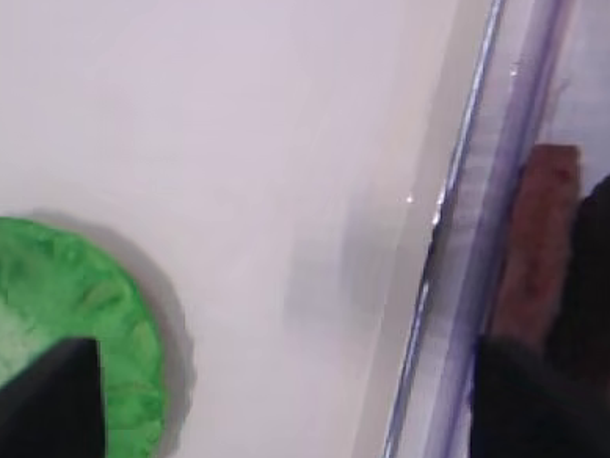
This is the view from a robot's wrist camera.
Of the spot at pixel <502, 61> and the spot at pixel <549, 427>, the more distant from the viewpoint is the spot at pixel <502, 61>.
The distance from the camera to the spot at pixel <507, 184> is 0.292 meters.
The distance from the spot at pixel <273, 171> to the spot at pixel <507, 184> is 0.089 meters.
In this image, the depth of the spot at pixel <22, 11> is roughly 0.295 meters.
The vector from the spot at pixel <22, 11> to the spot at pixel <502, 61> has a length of 0.184 meters.
